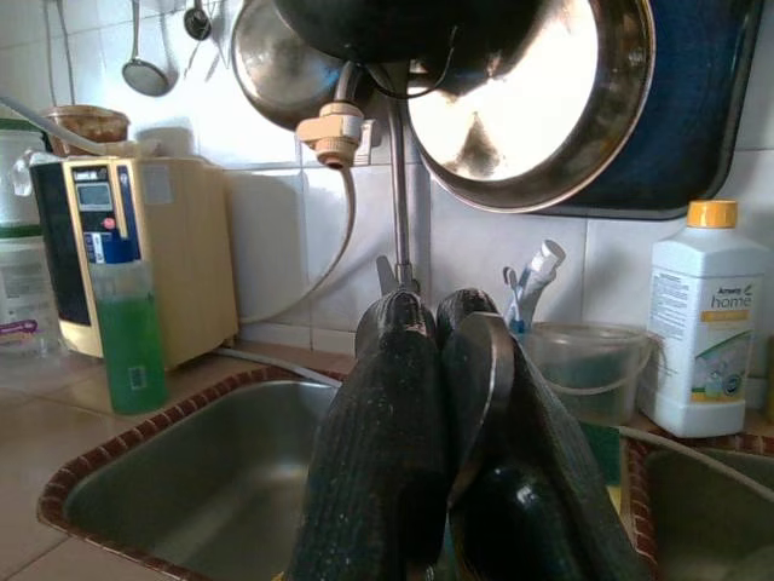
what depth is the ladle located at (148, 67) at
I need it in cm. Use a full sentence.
Relative to the camera, the ladle located at (148, 67) sits at a depth of 74 centimeters.
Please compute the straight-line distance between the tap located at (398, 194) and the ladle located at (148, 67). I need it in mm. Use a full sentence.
Measured point to point, the tap located at (398, 194) and the ladle located at (148, 67) are 457 millimeters apart.
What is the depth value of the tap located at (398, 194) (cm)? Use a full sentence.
The tap located at (398, 194) has a depth from the camera of 61 centimeters.
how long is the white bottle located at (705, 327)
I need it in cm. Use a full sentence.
In real life, the white bottle located at (705, 327) is about 22 centimeters long.
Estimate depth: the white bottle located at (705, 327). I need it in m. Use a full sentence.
Seen from the camera, the white bottle located at (705, 327) lies at a depth of 0.44 meters.
